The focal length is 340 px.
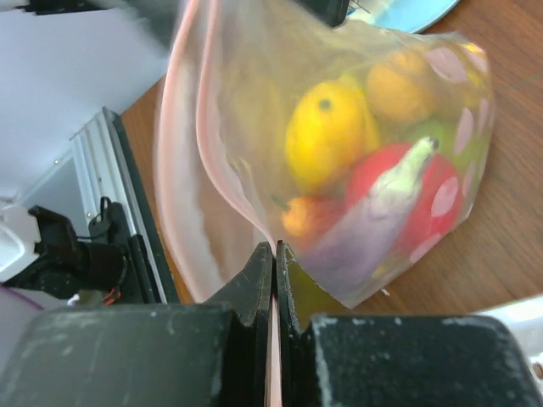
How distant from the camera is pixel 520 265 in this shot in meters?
0.271

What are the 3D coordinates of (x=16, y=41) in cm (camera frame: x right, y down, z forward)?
(-35.5, -22.8, 44.8)

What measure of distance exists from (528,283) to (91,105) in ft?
2.154

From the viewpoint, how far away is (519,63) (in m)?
0.305

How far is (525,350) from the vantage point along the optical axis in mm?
244

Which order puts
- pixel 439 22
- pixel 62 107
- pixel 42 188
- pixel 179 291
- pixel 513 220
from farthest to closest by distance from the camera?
pixel 42 188 → pixel 62 107 → pixel 179 291 → pixel 439 22 → pixel 513 220

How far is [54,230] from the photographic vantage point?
37.1cm

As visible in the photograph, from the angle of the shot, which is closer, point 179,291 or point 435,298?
point 435,298

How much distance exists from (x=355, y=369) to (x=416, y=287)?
0.302m

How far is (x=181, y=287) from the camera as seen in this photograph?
0.427 m

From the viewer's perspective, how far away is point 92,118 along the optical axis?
0.596m

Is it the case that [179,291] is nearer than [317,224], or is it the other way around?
[317,224]

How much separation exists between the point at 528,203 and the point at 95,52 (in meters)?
0.587

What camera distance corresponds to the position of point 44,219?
0.367 m

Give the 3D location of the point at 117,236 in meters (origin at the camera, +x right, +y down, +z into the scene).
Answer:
(-0.236, 0.041, 0.487)

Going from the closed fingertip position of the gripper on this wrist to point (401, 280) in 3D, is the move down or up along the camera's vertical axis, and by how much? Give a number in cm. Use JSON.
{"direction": "down", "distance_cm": 4.9}

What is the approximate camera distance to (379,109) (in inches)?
7.50

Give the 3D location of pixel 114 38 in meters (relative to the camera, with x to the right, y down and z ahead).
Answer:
(-0.247, -0.257, 0.498)

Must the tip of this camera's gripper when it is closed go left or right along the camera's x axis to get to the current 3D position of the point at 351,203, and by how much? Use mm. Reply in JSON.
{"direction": "right", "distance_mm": 42}

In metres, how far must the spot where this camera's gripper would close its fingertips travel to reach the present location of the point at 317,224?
0.040

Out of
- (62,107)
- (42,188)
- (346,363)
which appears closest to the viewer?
(346,363)

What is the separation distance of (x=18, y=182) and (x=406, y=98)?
0.731m

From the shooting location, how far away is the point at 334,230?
185 mm

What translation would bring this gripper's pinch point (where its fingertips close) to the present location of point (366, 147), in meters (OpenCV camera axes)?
(0.051, -0.053, 0.038)

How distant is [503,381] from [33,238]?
1.346 feet

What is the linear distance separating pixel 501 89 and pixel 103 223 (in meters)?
0.526

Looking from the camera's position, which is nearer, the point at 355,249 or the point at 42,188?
the point at 355,249
